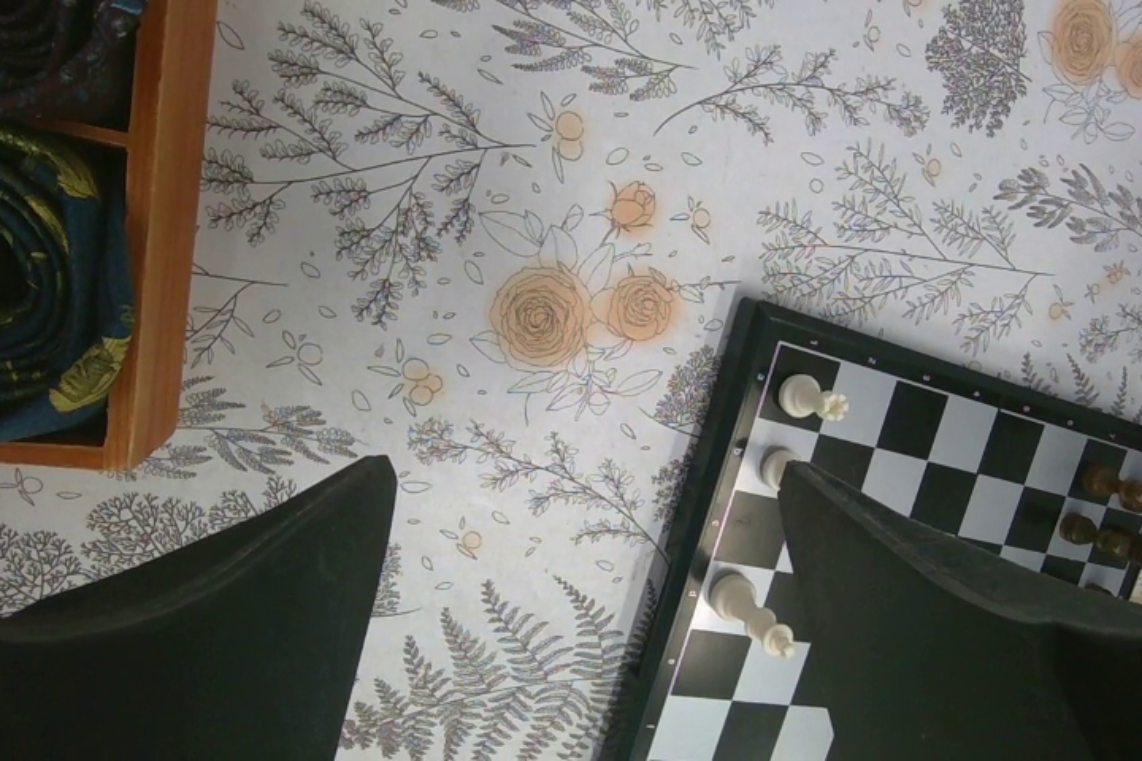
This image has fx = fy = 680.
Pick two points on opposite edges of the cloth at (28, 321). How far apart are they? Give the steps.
Actual span: about 7.2 cm
Opposite edges: (28, 133), (28, 436)
Apparent span = 436 - 133 = 303 px
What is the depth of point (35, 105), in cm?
14.6
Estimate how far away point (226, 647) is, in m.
0.08
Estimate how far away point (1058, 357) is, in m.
0.35
